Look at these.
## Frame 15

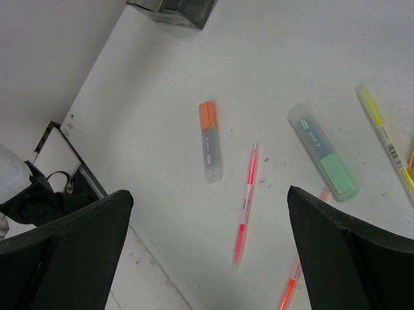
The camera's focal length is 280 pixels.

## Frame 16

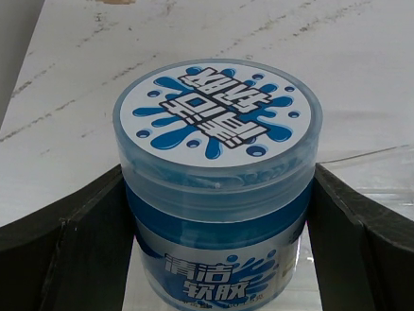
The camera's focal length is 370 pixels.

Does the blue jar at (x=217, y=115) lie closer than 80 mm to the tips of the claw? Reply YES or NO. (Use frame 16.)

YES

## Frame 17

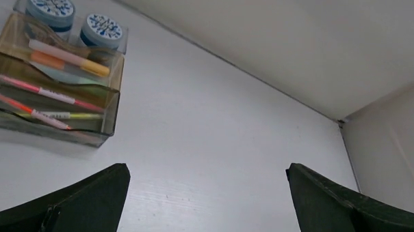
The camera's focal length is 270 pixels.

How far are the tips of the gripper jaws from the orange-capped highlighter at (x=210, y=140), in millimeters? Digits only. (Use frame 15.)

238

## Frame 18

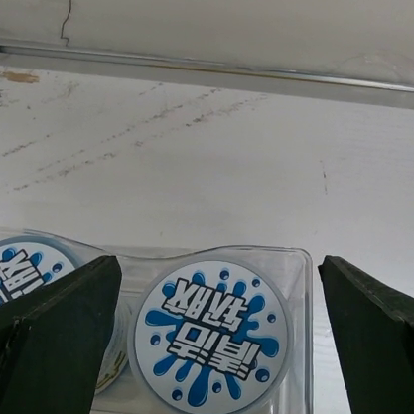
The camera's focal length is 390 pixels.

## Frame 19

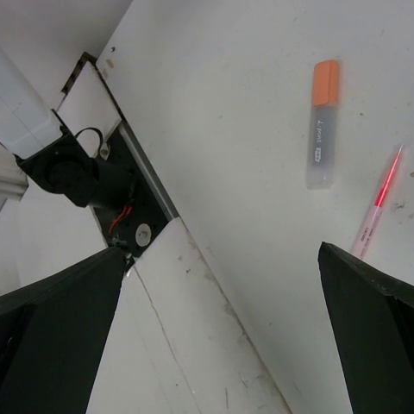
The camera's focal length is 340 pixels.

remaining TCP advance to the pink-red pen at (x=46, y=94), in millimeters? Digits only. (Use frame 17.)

218

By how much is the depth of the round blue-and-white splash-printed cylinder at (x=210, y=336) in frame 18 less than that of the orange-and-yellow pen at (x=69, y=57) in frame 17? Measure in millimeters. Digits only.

279

